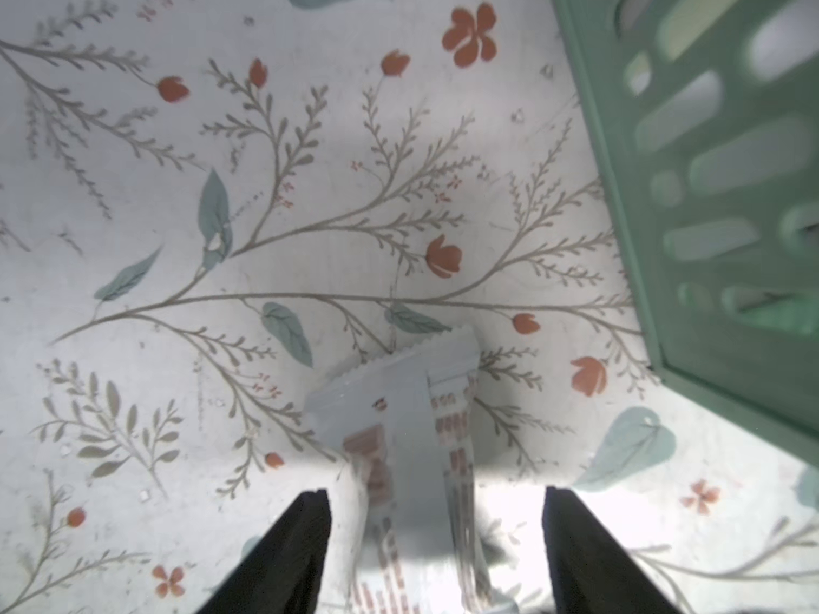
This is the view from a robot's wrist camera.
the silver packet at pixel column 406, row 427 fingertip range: 2.2 cm
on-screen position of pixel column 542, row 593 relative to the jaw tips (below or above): below
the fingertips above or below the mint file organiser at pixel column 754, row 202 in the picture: below
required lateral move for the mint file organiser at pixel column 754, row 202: right
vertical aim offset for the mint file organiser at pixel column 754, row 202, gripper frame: up 7.5 cm
